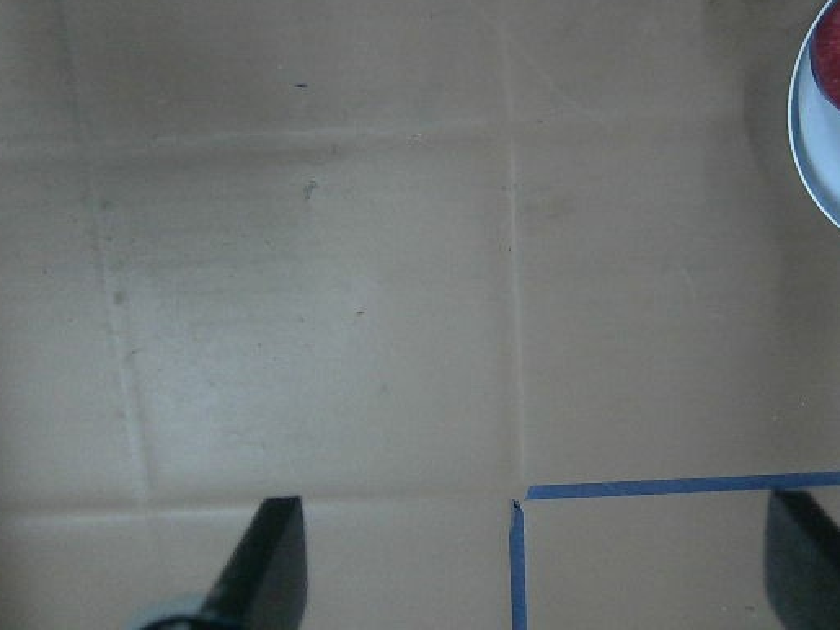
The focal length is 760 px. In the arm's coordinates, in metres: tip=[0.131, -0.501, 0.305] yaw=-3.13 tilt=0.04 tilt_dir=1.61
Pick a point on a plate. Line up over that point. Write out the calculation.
Plate: pixel (832, 147)
Going straight down, the gripper lands at: (497, 264)
Gap right in the image ~ 0.194 m
Gap up in the image ~ 0.066 m
Image right, in the arm's axes = (cos(yaw), sin(yaw)) = (cos(-3.13), sin(-3.13)) = (-1.000, -0.012)
Image up, in the arm's axes = (-sin(yaw), cos(yaw)) = (0.012, -1.000)
Move = gap right * image right + gap up * image up = 0.194 * (-1.000, -0.012) + 0.066 * (0.012, -1.000) = (-0.193, -0.068) m
New position = tip + move = (0.131, -0.501) + (-0.193, -0.068) = (-0.062, -0.569) m
Distance to move = sqrt((-0.193)**2 + (-0.068)**2) = 0.205 m
Lined up before the move (within 0.02 m)? 0.205 >= 0.02, so no
